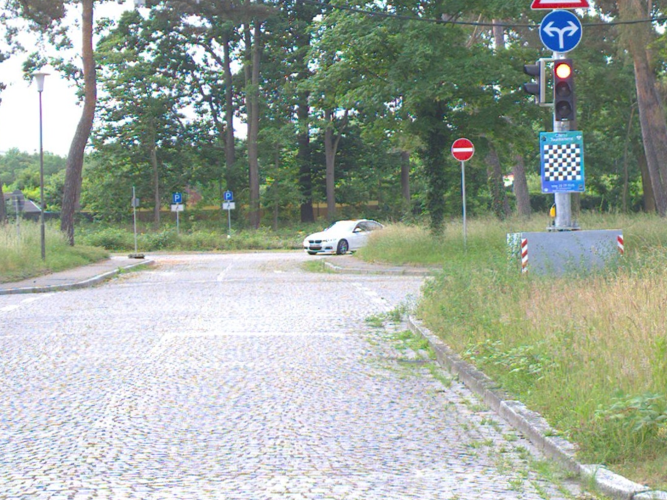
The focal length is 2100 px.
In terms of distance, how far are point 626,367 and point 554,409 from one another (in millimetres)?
1191

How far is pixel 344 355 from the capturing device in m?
22.0

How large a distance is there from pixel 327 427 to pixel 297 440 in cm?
94

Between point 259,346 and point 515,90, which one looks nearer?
point 259,346

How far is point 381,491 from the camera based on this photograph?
11.4 meters

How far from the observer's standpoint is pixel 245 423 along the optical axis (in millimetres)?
15071

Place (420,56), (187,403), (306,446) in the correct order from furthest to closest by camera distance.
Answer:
(420,56) → (187,403) → (306,446)

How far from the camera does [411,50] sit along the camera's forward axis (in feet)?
193

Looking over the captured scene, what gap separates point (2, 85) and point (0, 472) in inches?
2134

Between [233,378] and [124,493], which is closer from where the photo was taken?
[124,493]

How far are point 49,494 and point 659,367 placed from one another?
4.01 m

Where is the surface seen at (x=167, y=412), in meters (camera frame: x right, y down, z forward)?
(-1.26, 1.22, 15.92)

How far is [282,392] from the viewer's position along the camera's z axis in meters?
17.6

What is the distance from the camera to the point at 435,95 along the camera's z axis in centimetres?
5639

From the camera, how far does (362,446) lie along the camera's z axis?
1371cm

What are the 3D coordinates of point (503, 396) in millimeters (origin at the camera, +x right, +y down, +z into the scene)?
(1427, 1217, 17648)

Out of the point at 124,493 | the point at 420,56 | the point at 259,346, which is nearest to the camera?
the point at 124,493

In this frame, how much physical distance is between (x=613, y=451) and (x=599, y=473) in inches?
18.2

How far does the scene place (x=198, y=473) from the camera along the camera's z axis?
12349 mm

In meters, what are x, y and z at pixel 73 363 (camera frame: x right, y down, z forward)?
(-2.59, 1.13, 20.88)

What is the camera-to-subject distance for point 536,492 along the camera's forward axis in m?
11.6

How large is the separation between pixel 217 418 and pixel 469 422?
1.94 metres
